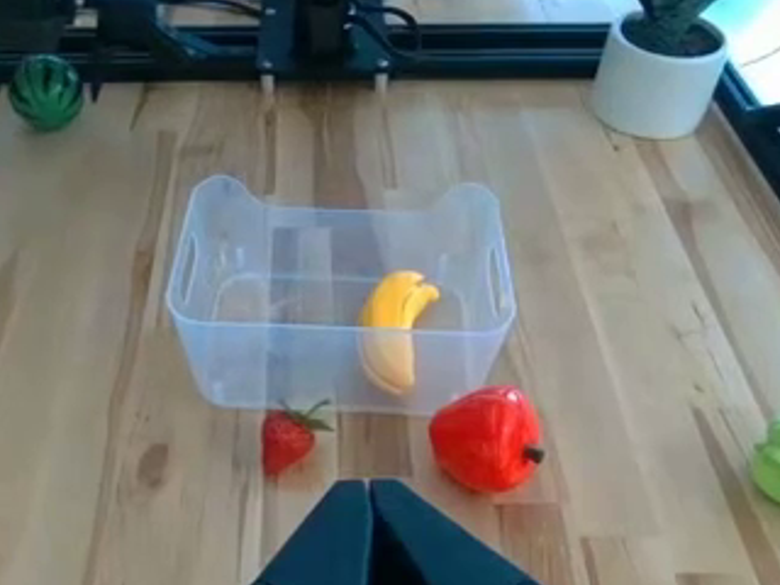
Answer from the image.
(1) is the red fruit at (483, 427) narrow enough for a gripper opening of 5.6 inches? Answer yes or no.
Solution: yes
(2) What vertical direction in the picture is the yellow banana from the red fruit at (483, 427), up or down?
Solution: up
